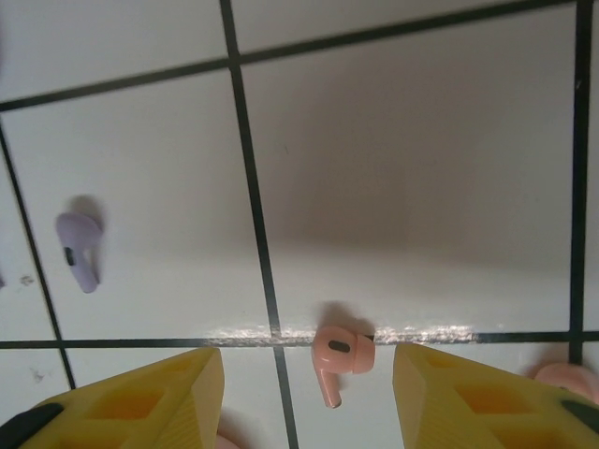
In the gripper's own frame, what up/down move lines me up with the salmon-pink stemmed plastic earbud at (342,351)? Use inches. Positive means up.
-0.8

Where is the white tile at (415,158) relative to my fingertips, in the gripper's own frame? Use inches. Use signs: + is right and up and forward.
1.3, 1.6, 1.8

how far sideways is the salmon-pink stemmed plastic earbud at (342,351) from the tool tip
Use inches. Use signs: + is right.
0.5

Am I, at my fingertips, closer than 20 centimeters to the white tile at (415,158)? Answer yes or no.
yes

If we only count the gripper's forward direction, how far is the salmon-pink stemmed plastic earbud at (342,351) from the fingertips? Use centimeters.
2.6

